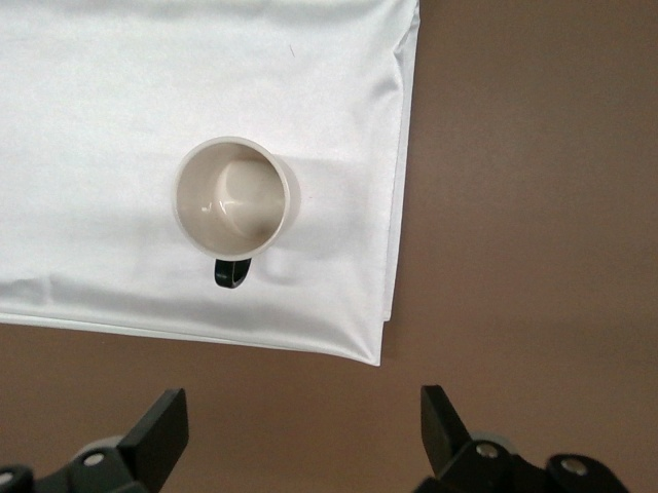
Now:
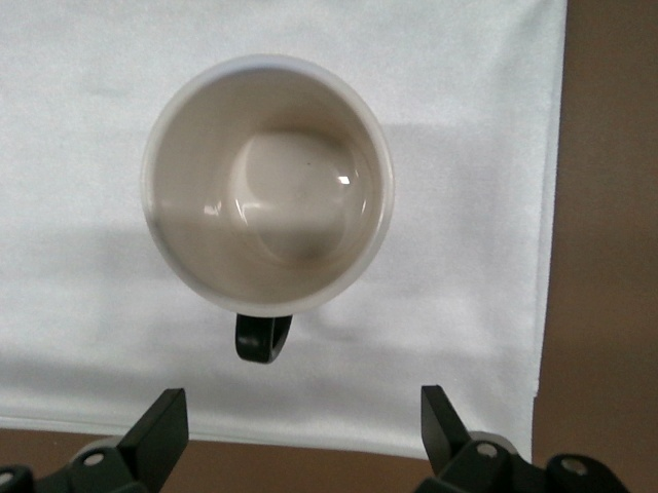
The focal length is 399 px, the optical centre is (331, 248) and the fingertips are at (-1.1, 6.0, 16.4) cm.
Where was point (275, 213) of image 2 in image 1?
[242, 207]
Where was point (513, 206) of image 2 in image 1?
[374, 211]
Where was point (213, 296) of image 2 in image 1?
[204, 250]
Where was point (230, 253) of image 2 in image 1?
[216, 230]
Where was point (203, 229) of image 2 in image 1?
[200, 216]
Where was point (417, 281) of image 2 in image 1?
[324, 252]
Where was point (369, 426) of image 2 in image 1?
[291, 333]
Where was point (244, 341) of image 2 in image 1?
[219, 276]
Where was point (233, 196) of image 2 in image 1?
[218, 198]
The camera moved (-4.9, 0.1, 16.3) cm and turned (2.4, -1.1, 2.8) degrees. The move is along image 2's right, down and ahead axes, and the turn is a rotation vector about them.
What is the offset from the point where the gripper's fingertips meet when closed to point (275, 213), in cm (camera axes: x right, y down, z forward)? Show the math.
Same point in image 1: (242, 207)
Lens distortion: small
Without the rotation = (242, 207) rotated by (-2.4, 1.1, -2.8) degrees = (249, 228)
Disparity in x = 249 - 275 = -26 px
Pixels from centre = 249 - 331 = -82 px
Depth = (focal length × move right - pixels from centre × move ahead) / disparity = (399 × (-4.9) - (-82) × 16.3) / (-26) = (-1955.1 - (-1336.6)) / (-26) = -618.5 / (-26) = 23.8 cm
Right of the camera = (x - centre x) × depth / focal length = (275 - 331) × 23.8 / 399 = -3.3 cm
Down from the camera = (y - centre y) × depth / focal length = (213 - 248) × 23.8 / 399 = -2.1 cm
From the fingertips = (right, down, depth) - fingertips = (-3.3, -2.1, 23.8) - (-1.1, 6.0, 16.4) = (-2.2, -8.1, 7.4) cm
If I closed now, would that point be between the fingertips? no
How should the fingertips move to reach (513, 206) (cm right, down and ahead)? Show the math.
Same point in image 1: (374, 211)
Lens distortion: small
Without the rotation = (374, 211) rotated by (-2.4, 1.1, -2.8) degrees = (380, 225)
Disparity in x = 380 - 513 = -133 px
Pixels from centre = 380 - 331 = 49 px
Depth = (focal length × move right - pixels from centre × move ahead) / disparity = (399 × (-4.9) - 49 × 16.3) / (-133) = (-1955.1 - 798.7) / (-133) = -2753.8 / (-133) = 20.7 cm
Right of the camera = (x - centre x) × depth / focal length = (513 - 331) × 20.7 / 399 = 9.4 cm
Down from the camera = (y - centre y) × depth / focal length = (206 - 248) × 20.7 / 399 = -2.2 cm
From the fingertips = (right, down, depth) - fingertips = (9.4, -2.2, 20.7) - (-1.1, 6.0, 16.4) = (10.5, -8.2, 4.3) cm
If I closed now, would that point be between the fingertips? no
